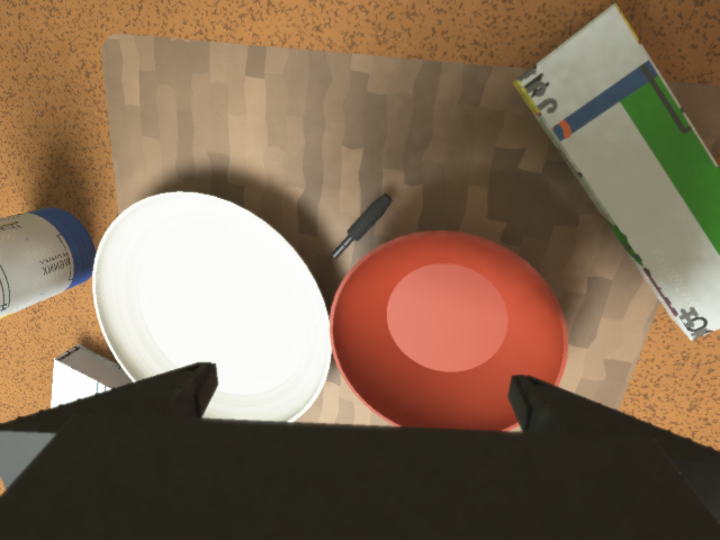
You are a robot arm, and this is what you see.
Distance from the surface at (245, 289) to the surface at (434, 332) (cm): 9.5
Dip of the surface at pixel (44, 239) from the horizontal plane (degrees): 90
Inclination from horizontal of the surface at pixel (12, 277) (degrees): 90
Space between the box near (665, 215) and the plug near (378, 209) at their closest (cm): 6.3
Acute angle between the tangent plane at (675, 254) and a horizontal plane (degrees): 0
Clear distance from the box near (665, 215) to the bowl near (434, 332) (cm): 2.9
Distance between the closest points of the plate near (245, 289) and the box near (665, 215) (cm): 10.6
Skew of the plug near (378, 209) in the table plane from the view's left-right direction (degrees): 49
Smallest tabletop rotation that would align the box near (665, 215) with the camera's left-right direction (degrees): 51
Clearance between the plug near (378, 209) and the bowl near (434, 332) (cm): 1.6
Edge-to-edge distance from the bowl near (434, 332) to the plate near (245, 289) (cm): 0.5
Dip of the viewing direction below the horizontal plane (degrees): 65
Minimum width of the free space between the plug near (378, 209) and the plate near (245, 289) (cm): 1.3
